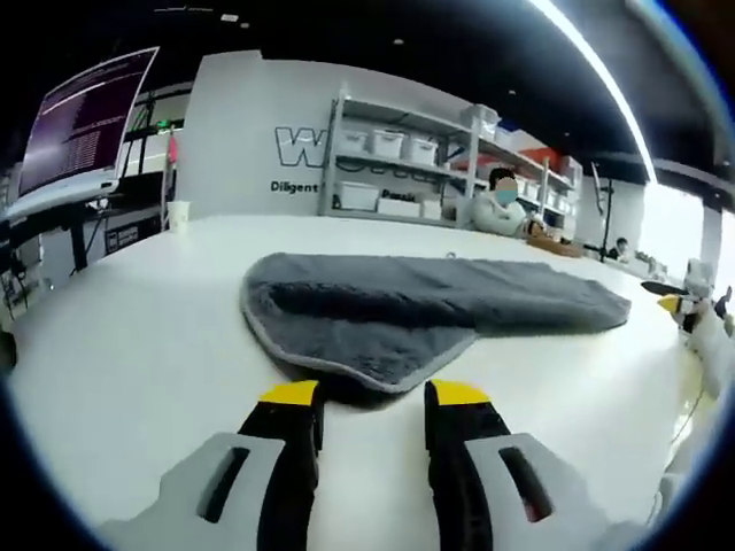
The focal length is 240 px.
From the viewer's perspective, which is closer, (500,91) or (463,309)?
(463,309)

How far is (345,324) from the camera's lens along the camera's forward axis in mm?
186

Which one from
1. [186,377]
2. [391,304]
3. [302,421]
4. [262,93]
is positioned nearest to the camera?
[302,421]

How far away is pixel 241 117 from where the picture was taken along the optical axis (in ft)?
6.404

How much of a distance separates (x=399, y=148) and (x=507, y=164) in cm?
230.6

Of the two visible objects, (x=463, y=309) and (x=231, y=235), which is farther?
(x=231, y=235)

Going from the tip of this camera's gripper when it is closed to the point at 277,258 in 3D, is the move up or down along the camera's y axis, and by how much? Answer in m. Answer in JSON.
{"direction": "up", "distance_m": 0.074}

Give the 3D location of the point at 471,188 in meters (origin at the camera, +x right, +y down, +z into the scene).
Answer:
(1.078, -0.942, 2.383)

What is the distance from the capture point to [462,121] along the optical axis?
2.552 meters

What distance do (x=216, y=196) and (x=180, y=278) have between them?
2.548 metres

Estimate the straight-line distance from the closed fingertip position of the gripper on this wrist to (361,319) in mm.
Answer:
72

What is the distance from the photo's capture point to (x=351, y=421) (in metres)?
0.102

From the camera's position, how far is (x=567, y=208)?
310.3 cm

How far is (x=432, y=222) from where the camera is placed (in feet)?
8.478

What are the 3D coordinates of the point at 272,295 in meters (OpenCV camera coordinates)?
(-0.083, 0.017, 0.192)

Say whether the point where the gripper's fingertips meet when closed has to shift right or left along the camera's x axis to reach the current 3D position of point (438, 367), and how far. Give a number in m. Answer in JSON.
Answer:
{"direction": "right", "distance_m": 0.045}

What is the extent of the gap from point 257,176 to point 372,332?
2695mm

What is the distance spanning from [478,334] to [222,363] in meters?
0.197

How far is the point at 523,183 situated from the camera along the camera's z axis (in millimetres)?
2783

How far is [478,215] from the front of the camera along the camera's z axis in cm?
162.4

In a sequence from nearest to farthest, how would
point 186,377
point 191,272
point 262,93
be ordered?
point 186,377
point 191,272
point 262,93

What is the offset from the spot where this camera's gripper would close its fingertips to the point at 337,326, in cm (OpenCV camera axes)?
(-2.4, -1.2, 5.6)

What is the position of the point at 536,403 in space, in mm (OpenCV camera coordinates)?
(103, 80, 111)

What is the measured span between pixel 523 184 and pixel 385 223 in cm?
286.8

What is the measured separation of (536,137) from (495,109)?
124.0 centimetres

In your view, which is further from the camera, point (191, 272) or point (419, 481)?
point (191, 272)

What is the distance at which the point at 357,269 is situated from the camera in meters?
0.326
